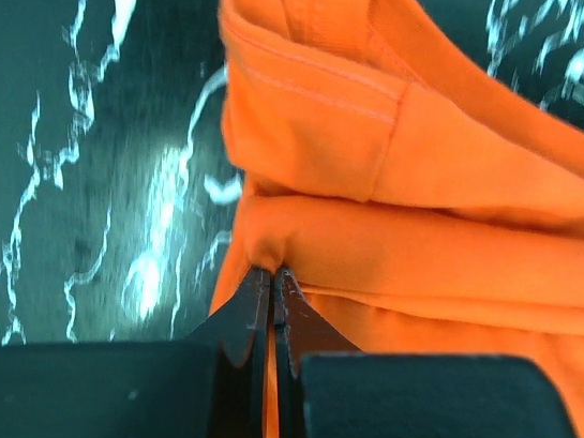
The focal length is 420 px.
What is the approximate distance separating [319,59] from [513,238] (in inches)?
3.48

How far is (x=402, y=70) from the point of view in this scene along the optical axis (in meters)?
0.143

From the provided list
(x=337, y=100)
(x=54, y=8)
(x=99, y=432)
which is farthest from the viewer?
(x=54, y=8)

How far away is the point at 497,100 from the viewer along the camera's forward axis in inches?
5.87

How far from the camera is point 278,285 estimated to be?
0.397 feet

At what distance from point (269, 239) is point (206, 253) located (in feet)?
0.150

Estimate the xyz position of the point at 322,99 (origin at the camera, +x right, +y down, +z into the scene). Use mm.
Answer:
(9, -37, 129)

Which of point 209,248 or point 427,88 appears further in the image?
point 209,248

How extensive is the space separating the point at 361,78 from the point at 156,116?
79 millimetres

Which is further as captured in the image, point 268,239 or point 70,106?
point 70,106

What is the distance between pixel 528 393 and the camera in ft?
0.105

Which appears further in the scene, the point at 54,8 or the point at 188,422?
the point at 54,8

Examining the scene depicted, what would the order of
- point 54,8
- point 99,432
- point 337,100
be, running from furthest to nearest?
point 54,8
point 337,100
point 99,432

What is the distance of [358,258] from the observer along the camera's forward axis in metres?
0.139

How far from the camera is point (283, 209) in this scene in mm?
137

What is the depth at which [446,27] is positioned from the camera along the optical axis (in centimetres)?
15.4

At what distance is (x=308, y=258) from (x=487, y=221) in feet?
0.214

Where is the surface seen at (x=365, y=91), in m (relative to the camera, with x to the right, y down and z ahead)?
(0.023, -0.039, 0.130)

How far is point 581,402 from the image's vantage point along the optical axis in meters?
0.166

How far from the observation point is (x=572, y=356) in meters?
0.163

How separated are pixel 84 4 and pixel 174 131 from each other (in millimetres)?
55

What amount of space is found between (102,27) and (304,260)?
0.113 m

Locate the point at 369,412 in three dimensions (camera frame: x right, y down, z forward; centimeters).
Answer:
(0.6, 1.4, 3.1)
